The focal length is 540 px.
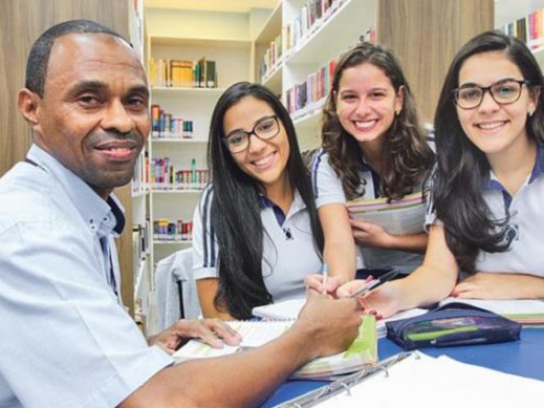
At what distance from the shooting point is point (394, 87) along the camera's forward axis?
1792 mm

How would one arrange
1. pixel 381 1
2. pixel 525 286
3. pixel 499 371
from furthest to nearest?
pixel 381 1, pixel 525 286, pixel 499 371

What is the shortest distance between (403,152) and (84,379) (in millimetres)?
1332

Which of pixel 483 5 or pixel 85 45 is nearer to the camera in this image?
pixel 85 45

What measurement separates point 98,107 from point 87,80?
5cm

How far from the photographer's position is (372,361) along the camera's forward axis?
0.85 metres

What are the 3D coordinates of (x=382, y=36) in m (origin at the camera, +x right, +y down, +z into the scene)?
(0.47, -0.72, 2.33)

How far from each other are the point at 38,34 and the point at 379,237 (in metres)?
1.56

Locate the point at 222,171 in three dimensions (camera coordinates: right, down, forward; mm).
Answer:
(-160, -105, 1777)

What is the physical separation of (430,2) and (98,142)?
71.9 inches

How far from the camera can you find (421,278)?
1.36 meters

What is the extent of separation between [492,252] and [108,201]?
968 mm

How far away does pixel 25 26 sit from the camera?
7.12ft

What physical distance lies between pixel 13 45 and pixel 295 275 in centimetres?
145

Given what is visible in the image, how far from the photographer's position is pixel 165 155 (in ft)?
19.4

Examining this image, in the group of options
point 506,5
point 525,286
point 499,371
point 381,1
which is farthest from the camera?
point 506,5

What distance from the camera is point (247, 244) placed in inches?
65.9

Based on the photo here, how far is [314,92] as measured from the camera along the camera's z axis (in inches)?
144

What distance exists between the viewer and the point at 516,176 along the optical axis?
1449 millimetres

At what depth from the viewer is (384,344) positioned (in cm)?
100

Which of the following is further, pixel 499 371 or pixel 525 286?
pixel 525 286

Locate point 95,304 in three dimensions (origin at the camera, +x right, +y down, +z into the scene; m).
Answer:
(-0.23, 0.13, 0.71)

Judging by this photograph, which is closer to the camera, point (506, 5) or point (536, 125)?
point (536, 125)
